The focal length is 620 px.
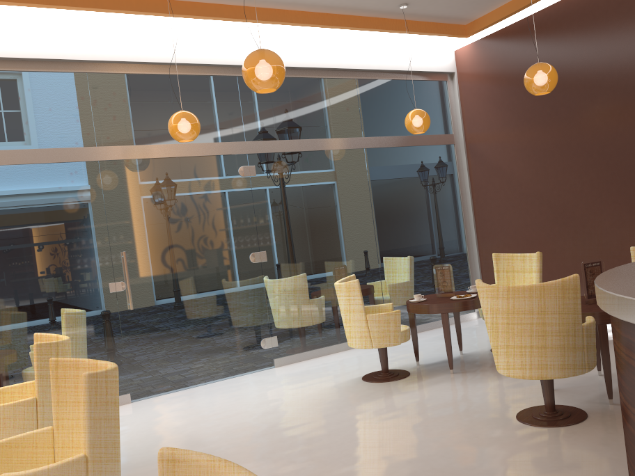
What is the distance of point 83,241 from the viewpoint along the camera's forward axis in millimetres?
6227

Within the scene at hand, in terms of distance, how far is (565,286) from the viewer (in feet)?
12.8

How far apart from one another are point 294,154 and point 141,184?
186 cm

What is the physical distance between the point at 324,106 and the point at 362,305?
3012mm

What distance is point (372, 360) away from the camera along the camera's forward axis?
6.86 meters

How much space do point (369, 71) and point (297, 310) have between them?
10.6 feet

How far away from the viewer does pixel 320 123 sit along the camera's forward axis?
7.65 m

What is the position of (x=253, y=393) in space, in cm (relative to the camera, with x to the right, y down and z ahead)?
(-63, 153, 609)

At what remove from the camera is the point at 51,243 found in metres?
6.08

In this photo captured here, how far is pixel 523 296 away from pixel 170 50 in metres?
4.65

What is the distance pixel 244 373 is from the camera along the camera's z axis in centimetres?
698

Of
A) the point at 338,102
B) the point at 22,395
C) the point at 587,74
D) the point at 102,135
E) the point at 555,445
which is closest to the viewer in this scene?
the point at 555,445

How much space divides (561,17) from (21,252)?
635 centimetres

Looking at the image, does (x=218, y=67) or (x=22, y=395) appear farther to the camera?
(x=218, y=67)

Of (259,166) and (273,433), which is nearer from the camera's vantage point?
(273,433)

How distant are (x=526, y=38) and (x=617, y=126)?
1.73 meters

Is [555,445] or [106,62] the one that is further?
[106,62]

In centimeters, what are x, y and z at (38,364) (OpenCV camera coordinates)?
(-178, 81, 397)

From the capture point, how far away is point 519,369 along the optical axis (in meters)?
4.08

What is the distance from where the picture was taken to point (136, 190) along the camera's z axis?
6.51 meters

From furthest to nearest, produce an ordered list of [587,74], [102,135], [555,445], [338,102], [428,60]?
[428,60] → [338,102] → [587,74] → [102,135] → [555,445]

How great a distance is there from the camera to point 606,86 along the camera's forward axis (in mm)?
6653

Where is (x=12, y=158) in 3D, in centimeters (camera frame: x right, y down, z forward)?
(-290, -76, 595)
